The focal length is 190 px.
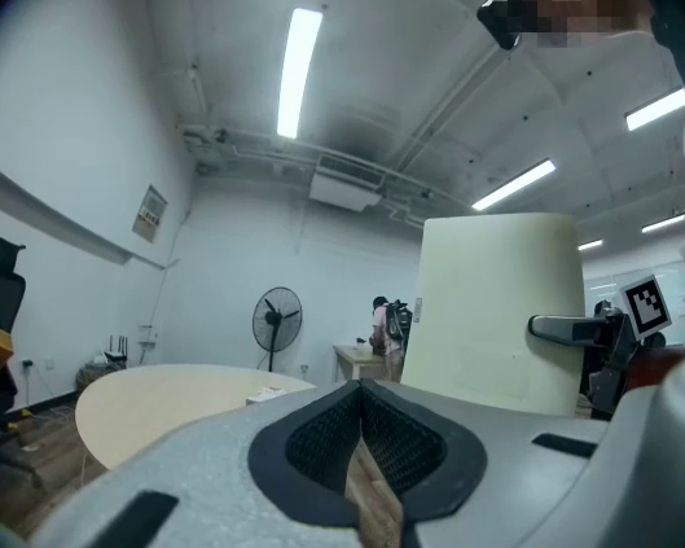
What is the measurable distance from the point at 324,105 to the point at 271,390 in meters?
2.688

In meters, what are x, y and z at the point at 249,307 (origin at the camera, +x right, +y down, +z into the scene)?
(-1.266, 0.448, 2.501)

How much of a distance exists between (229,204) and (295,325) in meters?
2.055

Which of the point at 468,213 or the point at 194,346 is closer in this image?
the point at 194,346

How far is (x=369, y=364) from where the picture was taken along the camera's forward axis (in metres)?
1.827

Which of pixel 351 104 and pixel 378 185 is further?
pixel 378 185

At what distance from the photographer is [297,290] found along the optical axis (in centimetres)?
272.9

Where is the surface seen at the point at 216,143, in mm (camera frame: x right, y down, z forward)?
(-1677, -1751, 2112)

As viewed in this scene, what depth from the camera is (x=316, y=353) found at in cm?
262.9

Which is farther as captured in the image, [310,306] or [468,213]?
[468,213]

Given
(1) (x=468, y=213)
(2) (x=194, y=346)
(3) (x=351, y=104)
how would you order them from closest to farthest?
(3) (x=351, y=104)
(2) (x=194, y=346)
(1) (x=468, y=213)

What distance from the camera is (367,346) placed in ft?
8.910

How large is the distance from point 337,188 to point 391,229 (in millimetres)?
1288

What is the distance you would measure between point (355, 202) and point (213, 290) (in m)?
2.378

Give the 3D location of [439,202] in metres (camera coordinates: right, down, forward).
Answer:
(1.765, -1.325, 3.257)

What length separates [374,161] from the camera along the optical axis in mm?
2663

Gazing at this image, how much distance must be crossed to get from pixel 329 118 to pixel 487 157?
224.9 centimetres

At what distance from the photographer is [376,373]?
2696mm

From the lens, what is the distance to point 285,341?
237.2 centimetres

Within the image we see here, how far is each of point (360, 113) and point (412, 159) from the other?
0.980 metres

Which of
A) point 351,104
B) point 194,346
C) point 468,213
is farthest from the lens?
point 468,213

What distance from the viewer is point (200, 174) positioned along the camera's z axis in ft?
8.354

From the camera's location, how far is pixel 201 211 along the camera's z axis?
2528 mm
